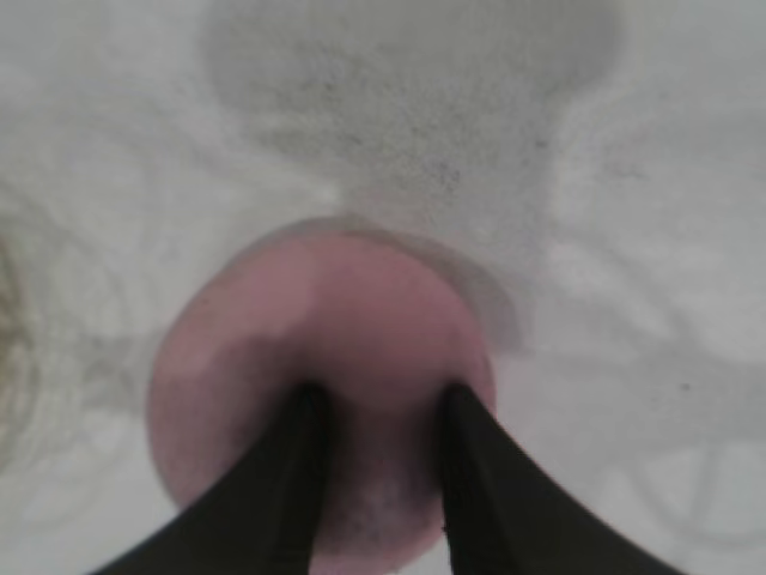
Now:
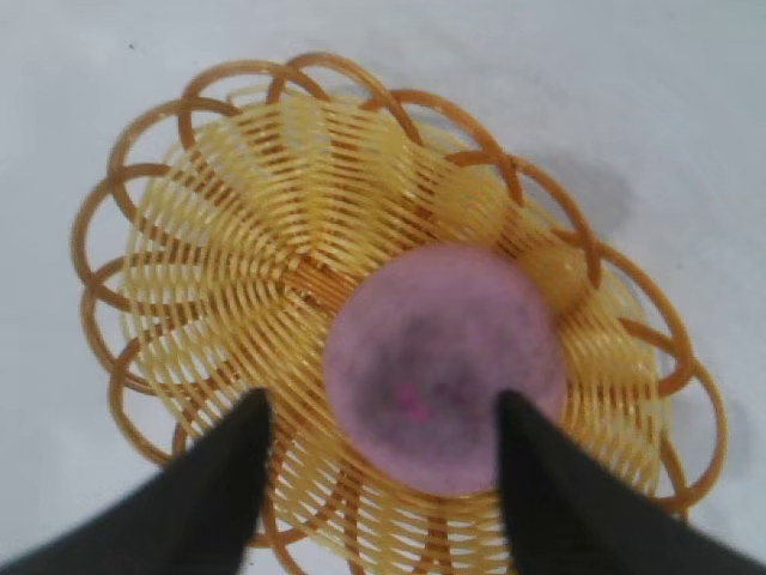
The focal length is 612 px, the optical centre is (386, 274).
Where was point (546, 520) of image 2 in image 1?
on the gripper
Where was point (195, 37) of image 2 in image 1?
out of view
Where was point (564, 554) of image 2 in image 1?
on the gripper
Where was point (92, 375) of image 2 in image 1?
out of view
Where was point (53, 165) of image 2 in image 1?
out of view
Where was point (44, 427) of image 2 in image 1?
out of view
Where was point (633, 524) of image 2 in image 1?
on the gripper
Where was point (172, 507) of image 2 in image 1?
on the gripper
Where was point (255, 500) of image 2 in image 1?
on the gripper
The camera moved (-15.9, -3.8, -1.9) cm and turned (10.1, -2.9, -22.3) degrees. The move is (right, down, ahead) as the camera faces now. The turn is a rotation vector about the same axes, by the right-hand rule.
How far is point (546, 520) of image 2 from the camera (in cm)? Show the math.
Match in image 1: it moves with the camera, so can't triangulate
Estimated depth ≈ 9.2 cm
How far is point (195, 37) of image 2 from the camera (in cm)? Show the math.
Match in image 1: out of view, so can't triangulate
Estimated depth ≈ 19.4 cm
